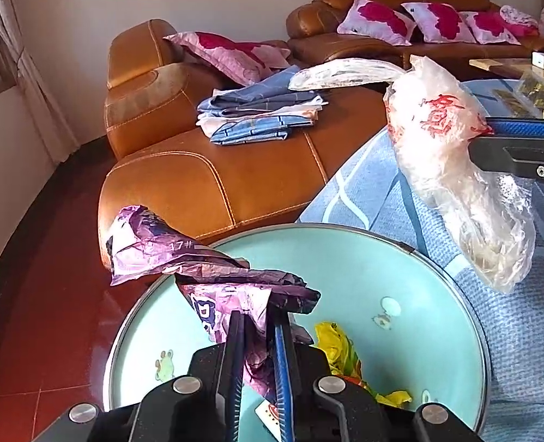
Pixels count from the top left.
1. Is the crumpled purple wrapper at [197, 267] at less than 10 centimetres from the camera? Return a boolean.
False
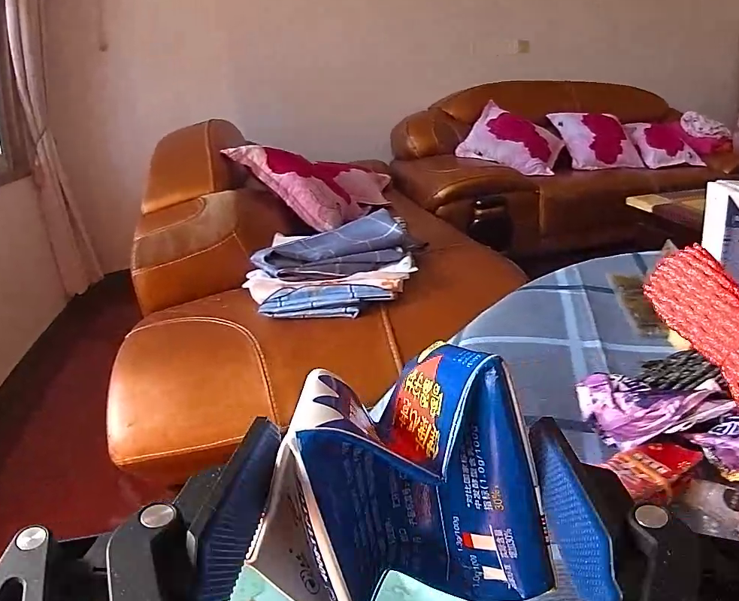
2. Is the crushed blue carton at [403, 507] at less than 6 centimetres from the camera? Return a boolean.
False
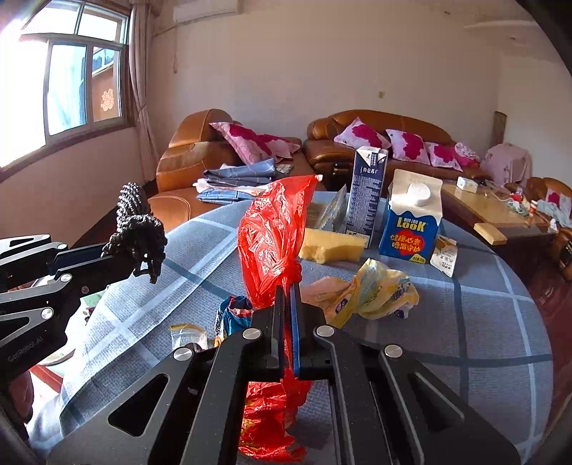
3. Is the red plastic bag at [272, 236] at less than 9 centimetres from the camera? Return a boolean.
False
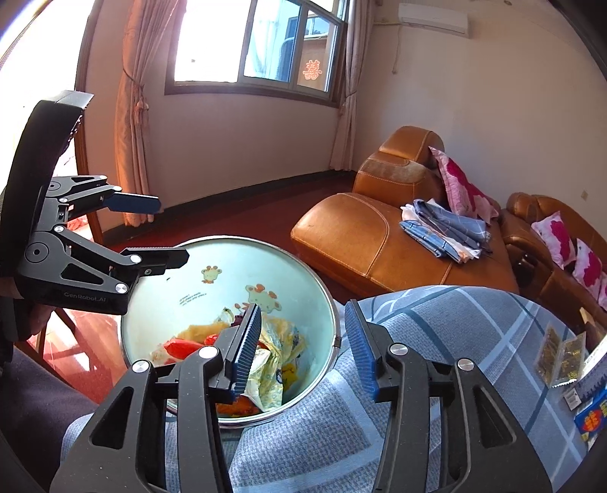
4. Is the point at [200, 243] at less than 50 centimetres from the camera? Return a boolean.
True
